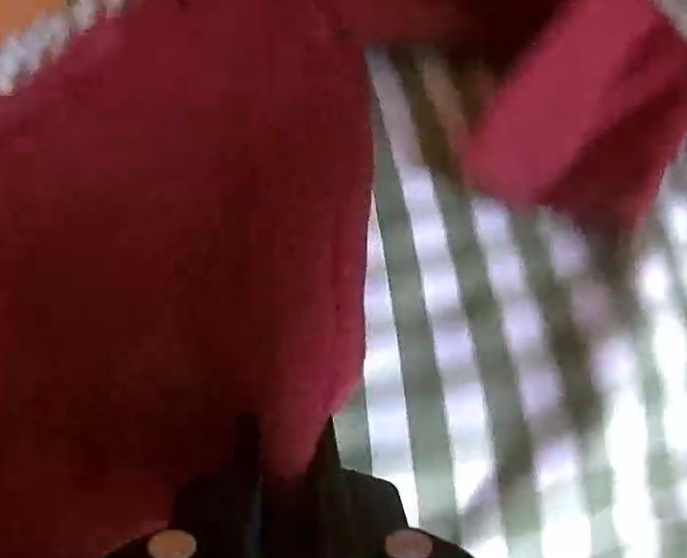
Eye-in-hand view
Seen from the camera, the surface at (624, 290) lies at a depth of 22.5 centimeters.
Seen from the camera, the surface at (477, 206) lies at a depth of 27.1 centimeters.
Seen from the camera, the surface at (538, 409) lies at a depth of 21.0 centimeters.
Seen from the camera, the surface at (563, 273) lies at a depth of 24.1 centimeters.
